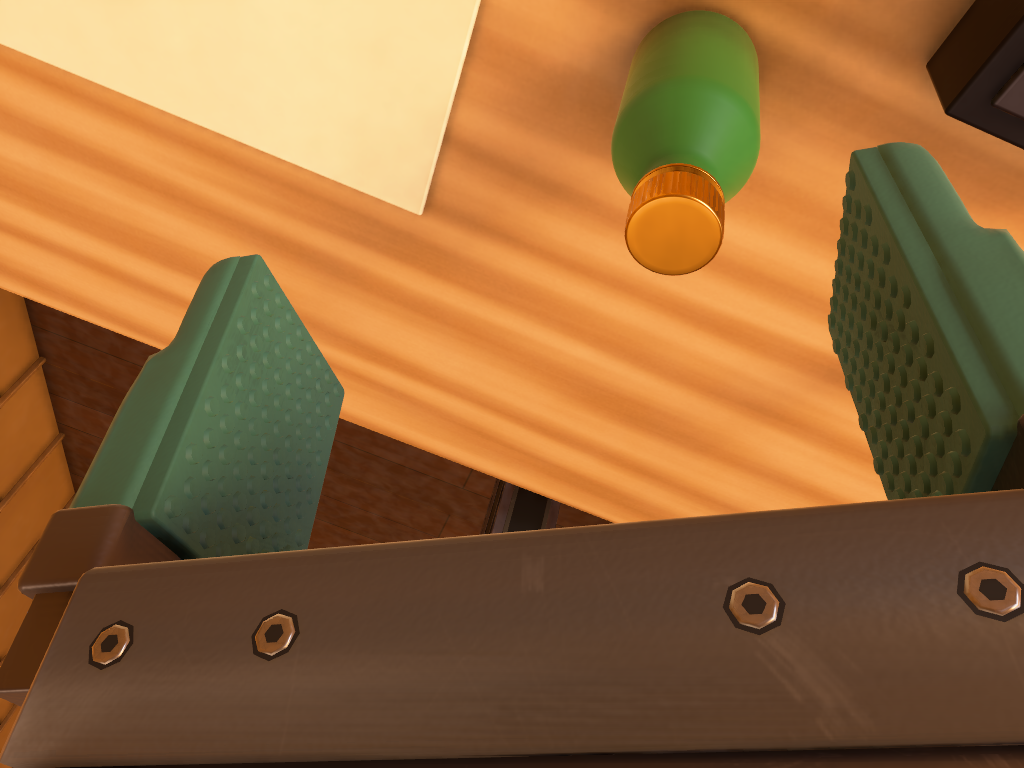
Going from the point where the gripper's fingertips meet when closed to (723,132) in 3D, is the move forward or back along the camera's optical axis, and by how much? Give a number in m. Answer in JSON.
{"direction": "forward", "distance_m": 0.126}

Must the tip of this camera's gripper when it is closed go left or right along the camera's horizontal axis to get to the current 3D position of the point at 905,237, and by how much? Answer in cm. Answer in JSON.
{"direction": "right", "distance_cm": 4.3}

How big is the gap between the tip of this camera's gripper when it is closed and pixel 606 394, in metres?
0.362

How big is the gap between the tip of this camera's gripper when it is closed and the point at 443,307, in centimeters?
33.9

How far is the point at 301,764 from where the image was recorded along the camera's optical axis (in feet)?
0.203

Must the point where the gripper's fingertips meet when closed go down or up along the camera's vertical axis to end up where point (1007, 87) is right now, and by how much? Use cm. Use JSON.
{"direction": "up", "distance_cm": 8.9}

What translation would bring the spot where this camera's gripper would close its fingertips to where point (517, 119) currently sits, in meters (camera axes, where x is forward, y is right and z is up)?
(0.233, -0.005, 0.115)

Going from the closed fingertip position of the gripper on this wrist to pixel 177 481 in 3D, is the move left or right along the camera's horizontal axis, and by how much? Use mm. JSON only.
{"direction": "left", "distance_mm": 52}

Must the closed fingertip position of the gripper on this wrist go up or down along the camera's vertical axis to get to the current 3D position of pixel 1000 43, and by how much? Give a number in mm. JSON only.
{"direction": "up", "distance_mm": 103}

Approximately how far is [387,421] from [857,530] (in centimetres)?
51.3

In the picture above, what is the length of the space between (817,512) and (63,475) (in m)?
2.664

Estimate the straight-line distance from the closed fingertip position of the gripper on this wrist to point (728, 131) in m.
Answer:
0.162

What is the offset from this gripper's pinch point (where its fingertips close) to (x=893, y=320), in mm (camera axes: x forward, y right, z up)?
(-35, 42, -8)

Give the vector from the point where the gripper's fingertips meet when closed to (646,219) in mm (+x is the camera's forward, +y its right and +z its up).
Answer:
(107, 36, 37)

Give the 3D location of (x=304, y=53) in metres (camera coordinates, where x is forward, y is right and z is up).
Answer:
(0.359, -0.102, 0.162)

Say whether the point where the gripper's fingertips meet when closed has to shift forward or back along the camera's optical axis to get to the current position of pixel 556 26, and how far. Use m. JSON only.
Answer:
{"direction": "forward", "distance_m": 0.198}

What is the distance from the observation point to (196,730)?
0.211 feet

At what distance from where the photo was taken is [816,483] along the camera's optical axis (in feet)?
1.650

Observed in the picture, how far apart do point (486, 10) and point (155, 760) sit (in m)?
0.334

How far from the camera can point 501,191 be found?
15.54 inches
